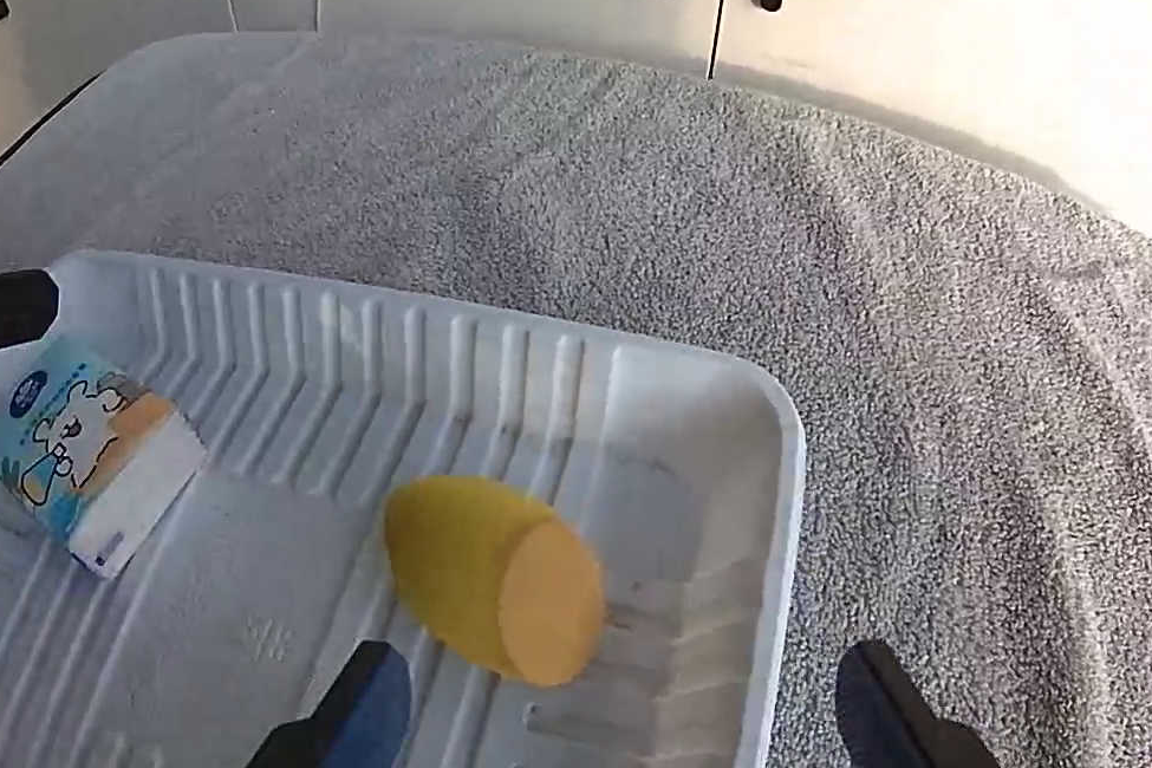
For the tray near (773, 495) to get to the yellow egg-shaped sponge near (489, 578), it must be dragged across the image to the left.
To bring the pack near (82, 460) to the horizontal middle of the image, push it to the right.
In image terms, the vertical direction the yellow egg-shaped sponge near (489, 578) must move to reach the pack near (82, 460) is up.
